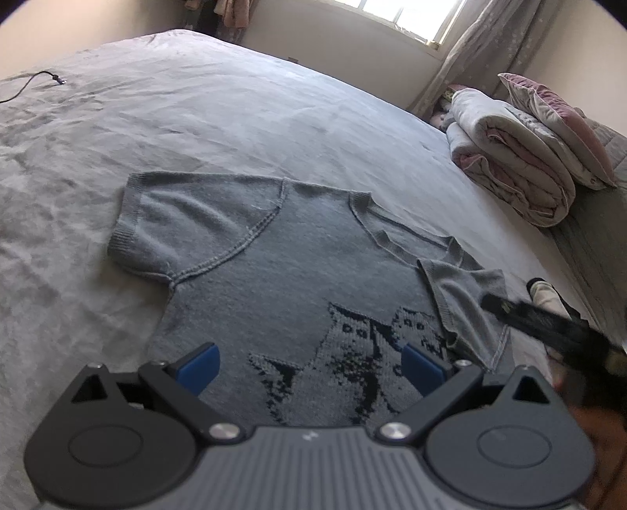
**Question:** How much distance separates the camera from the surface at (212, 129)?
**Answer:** 394 mm.

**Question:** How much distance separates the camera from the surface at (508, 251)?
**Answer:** 517 mm.

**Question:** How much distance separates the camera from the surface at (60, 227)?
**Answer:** 193 mm.

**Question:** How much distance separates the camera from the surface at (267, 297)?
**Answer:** 236 mm.

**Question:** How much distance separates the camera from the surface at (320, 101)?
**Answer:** 709 mm.

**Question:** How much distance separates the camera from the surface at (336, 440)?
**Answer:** 61 mm.

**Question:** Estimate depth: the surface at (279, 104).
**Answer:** 577 mm.

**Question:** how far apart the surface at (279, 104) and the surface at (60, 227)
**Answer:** 538 mm.

